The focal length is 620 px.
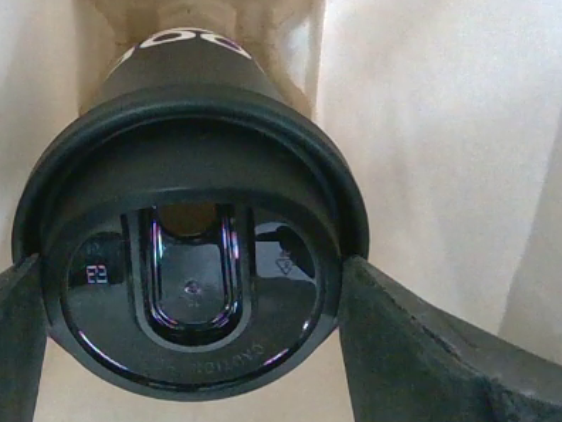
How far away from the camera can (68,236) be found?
128mm

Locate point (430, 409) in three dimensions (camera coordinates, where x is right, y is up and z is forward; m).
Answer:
(0.021, -0.028, 0.092)

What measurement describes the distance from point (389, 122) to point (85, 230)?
163mm

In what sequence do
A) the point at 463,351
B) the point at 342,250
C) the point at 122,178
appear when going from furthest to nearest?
the point at 342,250
the point at 122,178
the point at 463,351

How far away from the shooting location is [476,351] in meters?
0.09

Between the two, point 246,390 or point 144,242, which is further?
point 246,390

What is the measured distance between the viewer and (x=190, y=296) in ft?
0.47

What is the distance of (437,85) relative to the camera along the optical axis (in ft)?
0.83

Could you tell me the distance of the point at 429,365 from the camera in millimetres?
92

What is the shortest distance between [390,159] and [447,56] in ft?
0.15

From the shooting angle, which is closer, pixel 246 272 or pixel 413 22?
pixel 246 272

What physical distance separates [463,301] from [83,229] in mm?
208

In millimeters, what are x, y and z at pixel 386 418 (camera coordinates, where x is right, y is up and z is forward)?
(18, -36, 112)

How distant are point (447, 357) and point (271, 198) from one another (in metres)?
0.05

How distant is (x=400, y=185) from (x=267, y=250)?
0.467ft

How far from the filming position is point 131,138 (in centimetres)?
13.3

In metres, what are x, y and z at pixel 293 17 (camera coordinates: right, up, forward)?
(0.004, 0.077, 0.246)

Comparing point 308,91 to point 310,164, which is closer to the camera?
point 310,164

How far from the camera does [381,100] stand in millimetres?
257

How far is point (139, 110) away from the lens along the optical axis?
0.13 m

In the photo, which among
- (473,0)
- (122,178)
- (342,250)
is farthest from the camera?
(473,0)

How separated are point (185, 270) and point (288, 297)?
0.98 inches

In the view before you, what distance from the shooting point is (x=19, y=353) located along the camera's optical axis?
11.5 cm
